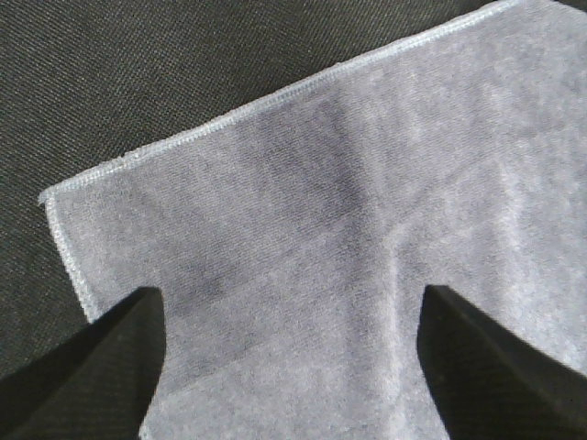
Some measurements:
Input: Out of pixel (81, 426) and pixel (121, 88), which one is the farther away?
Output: pixel (121, 88)
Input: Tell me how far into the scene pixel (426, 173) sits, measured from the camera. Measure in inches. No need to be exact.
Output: about 9 inches
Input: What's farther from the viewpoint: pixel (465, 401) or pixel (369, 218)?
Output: pixel (369, 218)
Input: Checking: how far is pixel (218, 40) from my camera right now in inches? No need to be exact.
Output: about 9 inches
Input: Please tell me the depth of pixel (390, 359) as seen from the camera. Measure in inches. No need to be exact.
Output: about 8 inches
